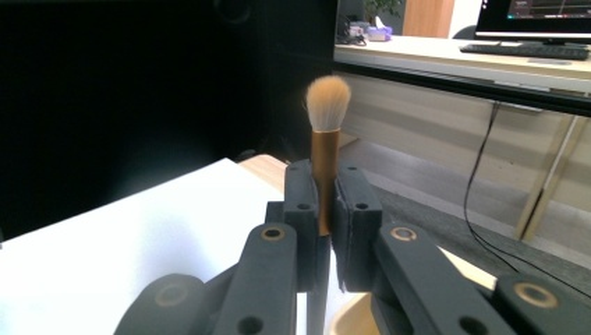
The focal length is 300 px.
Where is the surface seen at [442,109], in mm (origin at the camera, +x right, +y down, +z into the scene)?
(654, -253, 1337)

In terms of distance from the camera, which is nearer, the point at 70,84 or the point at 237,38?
the point at 70,84

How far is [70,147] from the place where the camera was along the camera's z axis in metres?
1.070

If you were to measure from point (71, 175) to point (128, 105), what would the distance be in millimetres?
327

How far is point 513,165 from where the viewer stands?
4.033 feet

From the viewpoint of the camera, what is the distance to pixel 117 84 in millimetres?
1113

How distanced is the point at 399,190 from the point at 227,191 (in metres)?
1.388

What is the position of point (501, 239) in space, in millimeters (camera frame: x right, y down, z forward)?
(948, 334, 1382)

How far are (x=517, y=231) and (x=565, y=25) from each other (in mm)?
875

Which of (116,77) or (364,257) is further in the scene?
(116,77)

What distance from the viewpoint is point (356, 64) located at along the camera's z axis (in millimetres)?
1157

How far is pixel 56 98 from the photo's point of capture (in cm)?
99.9

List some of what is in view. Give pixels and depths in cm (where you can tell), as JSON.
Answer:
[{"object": "keyboard", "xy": [523, 48], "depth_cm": 127.7}, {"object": "brush", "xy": [324, 140]}]

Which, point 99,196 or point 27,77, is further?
point 99,196

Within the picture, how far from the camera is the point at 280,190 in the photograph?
1.940ft

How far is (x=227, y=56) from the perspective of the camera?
1401mm

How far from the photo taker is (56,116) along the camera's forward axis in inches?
39.91

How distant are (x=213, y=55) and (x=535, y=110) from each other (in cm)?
130.6
